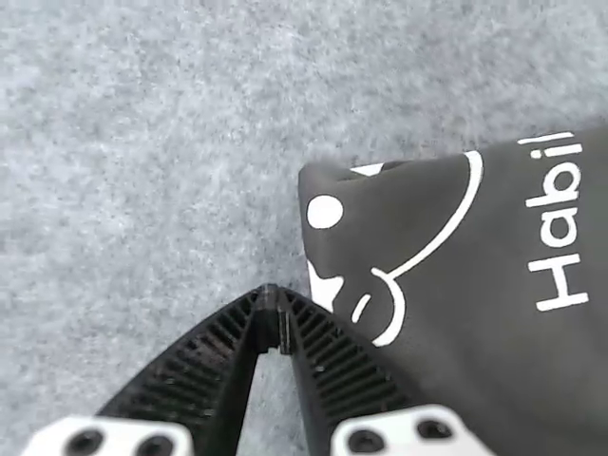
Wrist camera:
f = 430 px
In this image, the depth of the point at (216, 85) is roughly 152 millimetres.
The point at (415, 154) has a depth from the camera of 157 millimetres.
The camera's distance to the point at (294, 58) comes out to 156 millimetres.
